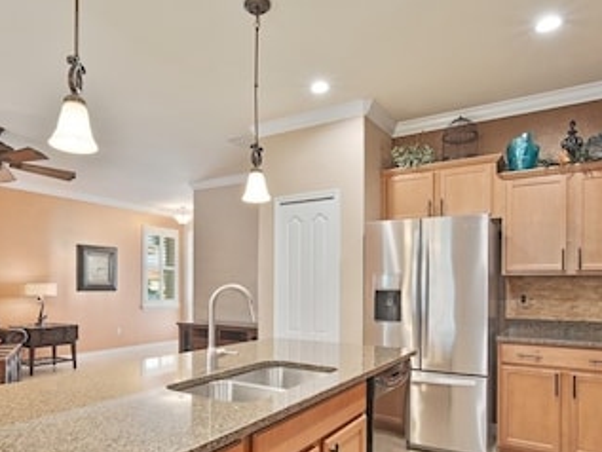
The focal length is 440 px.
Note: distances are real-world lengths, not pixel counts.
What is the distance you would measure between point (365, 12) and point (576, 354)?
2573mm

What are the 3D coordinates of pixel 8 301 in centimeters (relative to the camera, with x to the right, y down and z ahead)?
(-426, 111, 601)

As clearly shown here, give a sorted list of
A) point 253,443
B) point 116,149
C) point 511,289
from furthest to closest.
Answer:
point 116,149 > point 511,289 > point 253,443

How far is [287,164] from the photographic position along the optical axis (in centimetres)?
419

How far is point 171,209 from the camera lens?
8.57 m

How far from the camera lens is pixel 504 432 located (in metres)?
3.17

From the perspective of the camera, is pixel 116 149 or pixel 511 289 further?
pixel 116 149

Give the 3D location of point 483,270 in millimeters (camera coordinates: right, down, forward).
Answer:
(1257, 344, 3189)

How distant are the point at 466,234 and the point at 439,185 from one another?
70 cm

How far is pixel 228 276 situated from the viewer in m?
6.31

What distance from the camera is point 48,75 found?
327 centimetres

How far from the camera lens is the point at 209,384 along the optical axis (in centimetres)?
175

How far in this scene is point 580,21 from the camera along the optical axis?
2.86 meters

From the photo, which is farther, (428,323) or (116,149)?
(116,149)

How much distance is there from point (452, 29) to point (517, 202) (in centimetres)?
142

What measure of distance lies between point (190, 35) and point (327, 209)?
1748mm

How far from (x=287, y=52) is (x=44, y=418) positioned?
2.61 meters

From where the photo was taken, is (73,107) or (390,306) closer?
(73,107)

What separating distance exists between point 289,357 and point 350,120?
236 centimetres

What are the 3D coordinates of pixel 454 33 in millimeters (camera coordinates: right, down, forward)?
(908, -1131, 2931)

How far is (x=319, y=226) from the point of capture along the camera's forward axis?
3.95 meters

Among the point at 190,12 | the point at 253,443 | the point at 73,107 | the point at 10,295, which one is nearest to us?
the point at 253,443

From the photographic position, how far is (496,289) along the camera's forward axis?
3.43m
